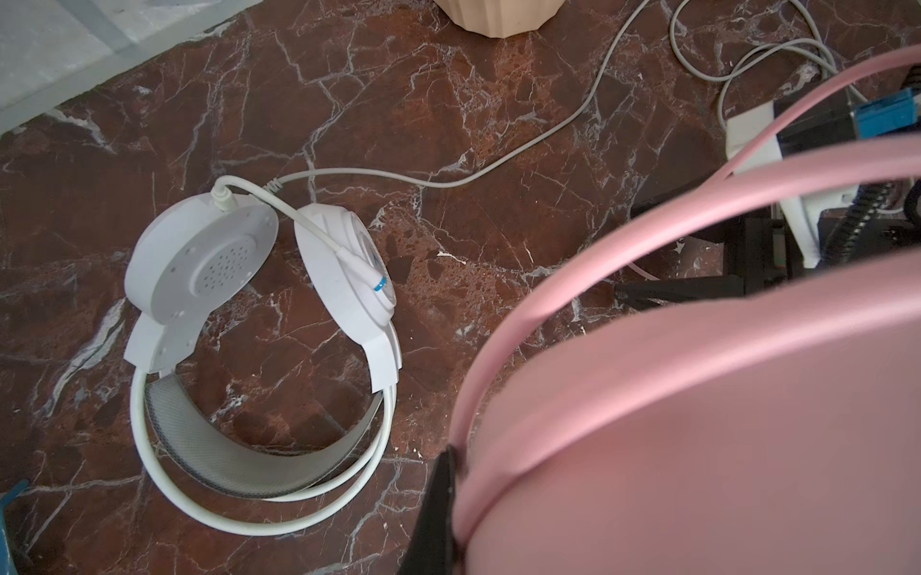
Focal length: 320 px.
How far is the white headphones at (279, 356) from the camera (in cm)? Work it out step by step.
Actual size ≈ 18.2 cm
Edges: (124, 355), (400, 357)
Apparent size = √((400 - 124)² + (357 - 355)²) = 276 px
Depth = focal length · actual size / apparent size = 320 · 18.2 / 276 = 21.1 cm
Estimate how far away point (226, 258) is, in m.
0.222
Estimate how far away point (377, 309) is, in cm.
20.9
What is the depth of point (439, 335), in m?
0.288
